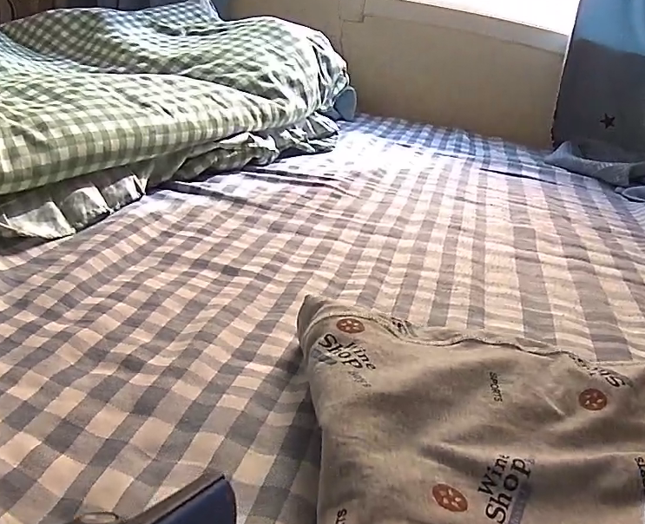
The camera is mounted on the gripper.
Locate the folded green checked duvet and estimate the distance from the camera (m).
Answer: column 2, row 132, 0.542 m
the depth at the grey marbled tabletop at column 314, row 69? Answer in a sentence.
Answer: I can't spot any grey marbled tabletop.
Where in the image do you see the blue checked bed sheet, and how far from the camera (in m)?
Answer: column 45, row 401, 0.343 m
Can you see the grey printed pants? Yes or no?
Answer: yes
